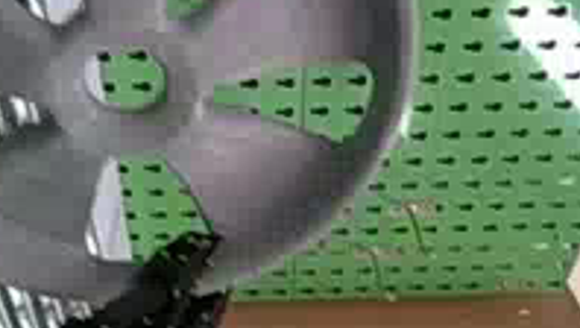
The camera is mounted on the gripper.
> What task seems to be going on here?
Possibly handling or working on a wheel
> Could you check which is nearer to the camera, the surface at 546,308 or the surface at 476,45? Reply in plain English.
Going with the surface at 476,45.
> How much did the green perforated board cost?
I can't tell the board's price from the photo.
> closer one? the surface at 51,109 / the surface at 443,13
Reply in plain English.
The surface at 51,109 is closer to the camera.
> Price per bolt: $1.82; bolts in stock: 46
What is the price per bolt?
$1.82
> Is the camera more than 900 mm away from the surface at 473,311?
Yes
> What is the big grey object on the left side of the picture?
A wheel, seemingly a car rim
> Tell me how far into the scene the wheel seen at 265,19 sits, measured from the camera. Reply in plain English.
Looks like 307 mm.
